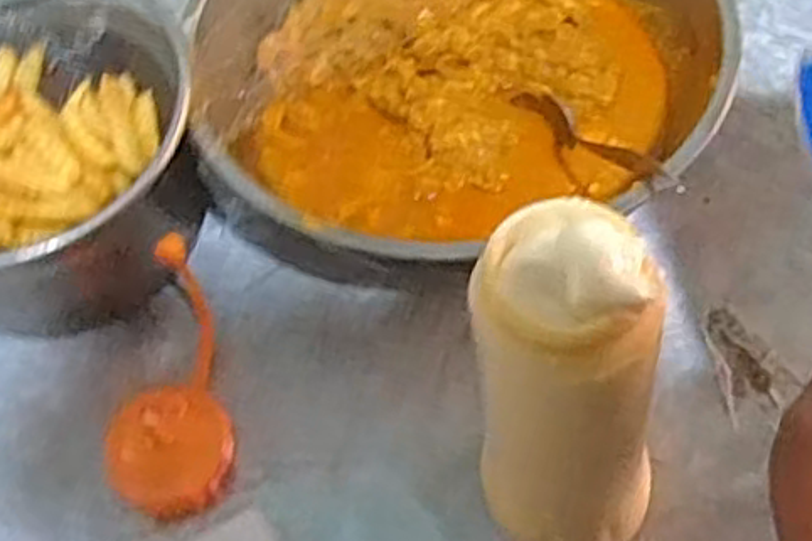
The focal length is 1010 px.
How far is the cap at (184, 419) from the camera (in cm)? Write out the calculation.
Edges: (186, 242), (117, 495)
Real size ≈ 13.1 cm
Size in pixels = sqrt((186 - 117)^2 + (495 - 242)^2) = 262 px
Distance from the camera = focal length * real size / size in pixels = 1010 * 13.1 / 262 = 50.5 cm
